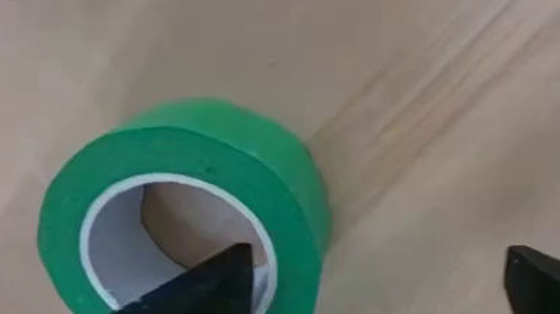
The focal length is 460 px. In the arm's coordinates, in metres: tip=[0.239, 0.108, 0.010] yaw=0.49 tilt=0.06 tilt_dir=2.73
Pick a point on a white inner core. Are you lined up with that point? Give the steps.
White inner core: pixel (260, 291)
Going straight down, the gripper lands at: (379, 255)
Error right in the picture ≈ -0.025 m
Error up in the picture ≈ 0.001 m
Picture right, in the arm's axes = (cos(yaw), sin(yaw)) = (cos(0.49), sin(0.49)) = (0.882, 0.471)
Picture up, in the arm's axes = (-sin(yaw), cos(yaw)) = (-0.471, 0.882)
Move = error right × picture right + error up × picture up = -0.025 × (0.882, 0.471) + 0.001 × (-0.471, 0.882) = (-0.023, -0.011) m
Goal = tip + move = (0.239, 0.108) + (-0.023, -0.011) = (0.216, 0.097) m
Length of the move = √((-0.023)² + (-0.011)²) = 0.025 m
Lined up (within 0.02 m)? 0.025 ≥ 0.02, so no
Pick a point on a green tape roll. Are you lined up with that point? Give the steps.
Green tape roll: pixel (186, 224)
Going straight down, the gripper lands at: (379, 255)
Error right in the picture ≈ -0.049 m
Error up in the picture ≈ 0.008 m
Picture right, in the arm's axes = (cos(yaw), sin(yaw)) = (cos(0.49), sin(0.49)) = (0.882, 0.471)
Picture up, in the arm's axes = (-sin(yaw), cos(yaw)) = (-0.471, 0.882)
Move = error right × picture right + error up × picture up = -0.049 × (0.882, 0.471) + 0.008 × (-0.471, 0.882) = (-0.047, -0.016) m
Goal = tip + move = (0.239, 0.108) + (-0.047, -0.016) = (0.192, 0.092) m
Length of the move = √((-0.047)² + (-0.016)²) = 0.050 m
Lined up (within 0.02 m)? 0.050 ≥ 0.02, so no
